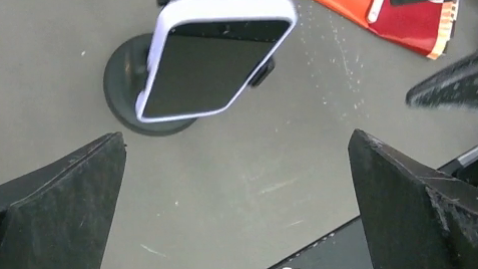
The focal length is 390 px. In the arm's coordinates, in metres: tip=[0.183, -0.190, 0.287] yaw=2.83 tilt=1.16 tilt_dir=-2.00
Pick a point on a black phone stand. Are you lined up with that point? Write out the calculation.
Black phone stand: at (125, 70)
Spot straight below the gripper: (169, 179)
Offset right in the picture ≈ -0.051 m
Offset up in the picture ≈ 0.109 m
Picture right, in the arm's axes = (cos(yaw), sin(yaw)) = (cos(2.83), sin(2.83)) = (-0.952, 0.307)
Picture up, in the arm's axes = (-sin(yaw), cos(yaw)) = (-0.307, -0.952)
Move = offset right × picture right + offset up × picture up = -0.051 × (-0.952, 0.307) + 0.109 × (-0.307, -0.952) = (0.015, -0.119) m
Target = tip + move = (0.183, -0.190) + (0.015, -0.119) = (0.198, -0.309) m
Length of the move = √(0.015² + (-0.119)²) = 0.120 m
Lined up (within 0.02 m)? 0.120 ≥ 0.02, so no
